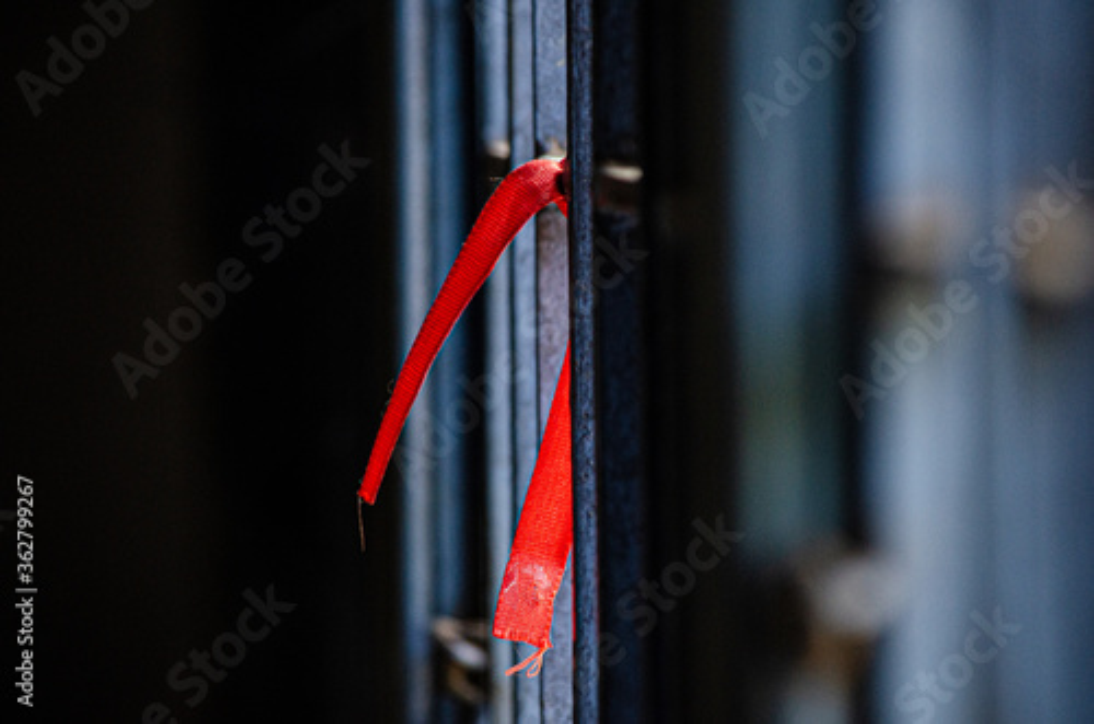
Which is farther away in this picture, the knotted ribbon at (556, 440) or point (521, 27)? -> point (521, 27)
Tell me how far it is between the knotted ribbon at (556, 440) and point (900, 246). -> 3.5 in
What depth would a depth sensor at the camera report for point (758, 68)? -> 8.8 in
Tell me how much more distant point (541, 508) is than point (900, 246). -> 2.4 in
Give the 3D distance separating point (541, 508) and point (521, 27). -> 5.9 in
